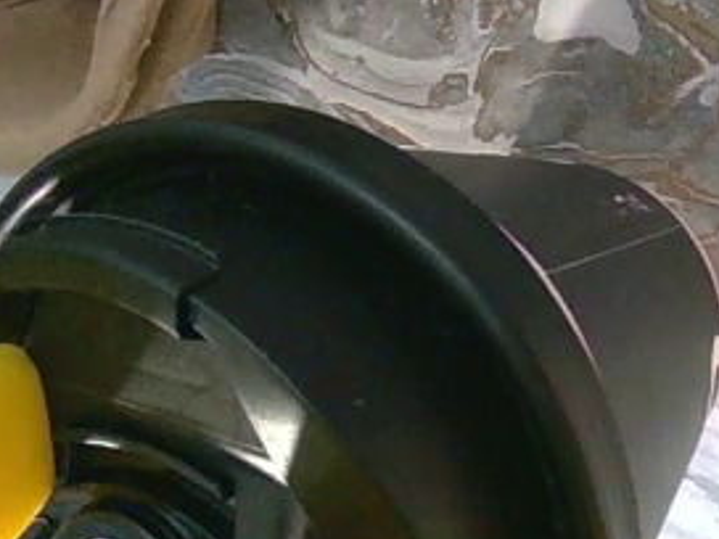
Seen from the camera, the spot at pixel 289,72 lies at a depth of 0.231 m.
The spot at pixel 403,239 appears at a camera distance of 0.091 m.
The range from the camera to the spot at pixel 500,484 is 0.086 m.
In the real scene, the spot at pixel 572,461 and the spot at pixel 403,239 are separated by 0.024 m, point to point.
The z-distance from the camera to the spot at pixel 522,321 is 0.088 m.
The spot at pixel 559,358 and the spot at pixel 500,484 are 0.012 m apart.
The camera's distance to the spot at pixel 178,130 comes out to 0.101 m.
